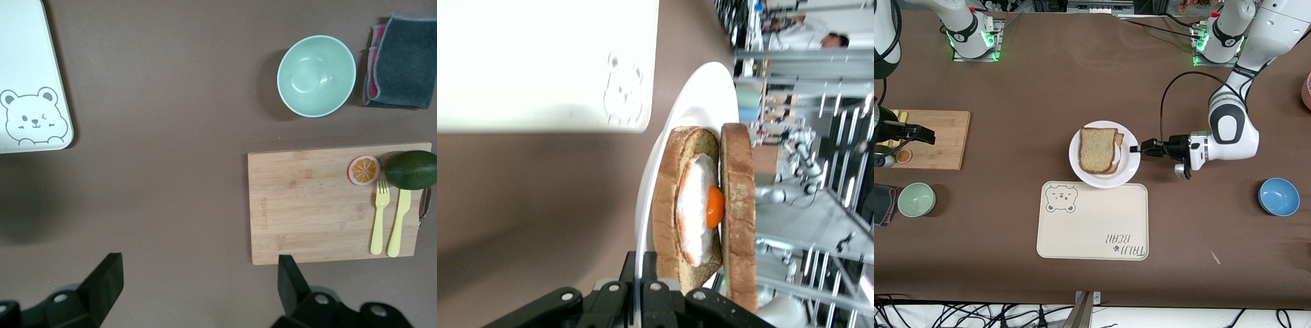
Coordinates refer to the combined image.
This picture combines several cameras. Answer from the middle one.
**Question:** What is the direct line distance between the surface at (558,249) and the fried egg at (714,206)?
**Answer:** Looks like 0.204 metres.

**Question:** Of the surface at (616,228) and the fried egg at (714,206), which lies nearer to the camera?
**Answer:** the fried egg at (714,206)

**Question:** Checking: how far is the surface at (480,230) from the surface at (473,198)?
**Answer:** That's roughly 0.029 metres.

